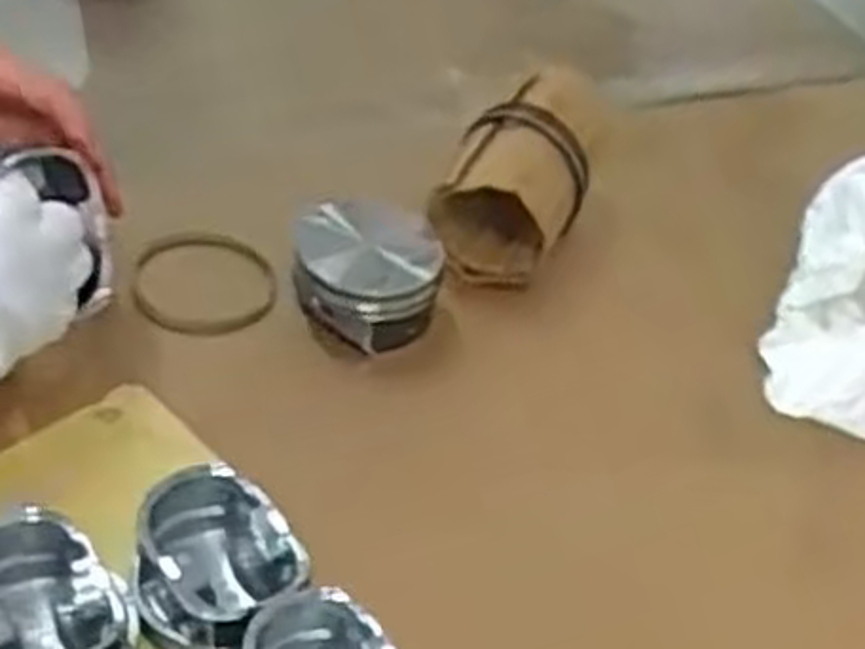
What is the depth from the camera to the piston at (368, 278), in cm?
79.1
